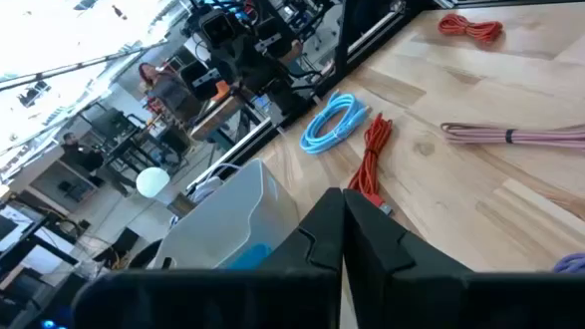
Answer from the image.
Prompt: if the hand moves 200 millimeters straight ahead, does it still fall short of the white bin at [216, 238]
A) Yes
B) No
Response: A) Yes

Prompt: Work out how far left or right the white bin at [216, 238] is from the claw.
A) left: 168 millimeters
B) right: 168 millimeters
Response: A) left: 168 millimeters

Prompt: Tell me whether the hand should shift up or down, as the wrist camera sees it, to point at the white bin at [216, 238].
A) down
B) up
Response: A) down

